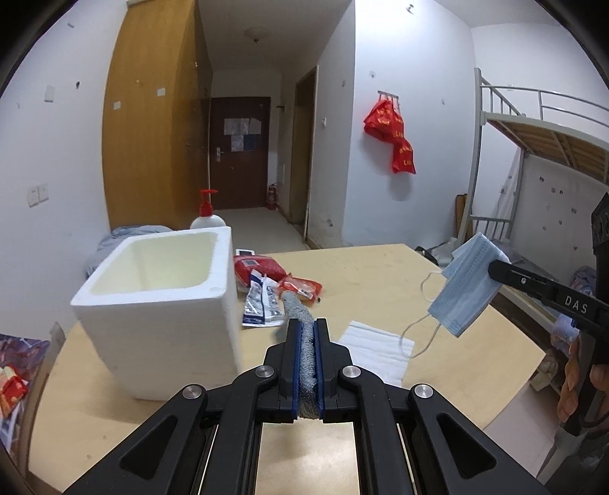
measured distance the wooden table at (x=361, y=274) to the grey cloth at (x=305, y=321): 45.3 cm.
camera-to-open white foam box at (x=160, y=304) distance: 16.5 cm.
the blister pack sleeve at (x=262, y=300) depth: 40.8 cm.
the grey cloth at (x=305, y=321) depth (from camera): 12.7 cm.
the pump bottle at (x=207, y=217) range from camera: 43.1 cm.
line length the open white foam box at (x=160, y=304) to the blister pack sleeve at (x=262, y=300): 24.9 cm.
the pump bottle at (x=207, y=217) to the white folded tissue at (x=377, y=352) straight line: 39.5 cm.
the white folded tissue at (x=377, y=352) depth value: 33.2 cm.
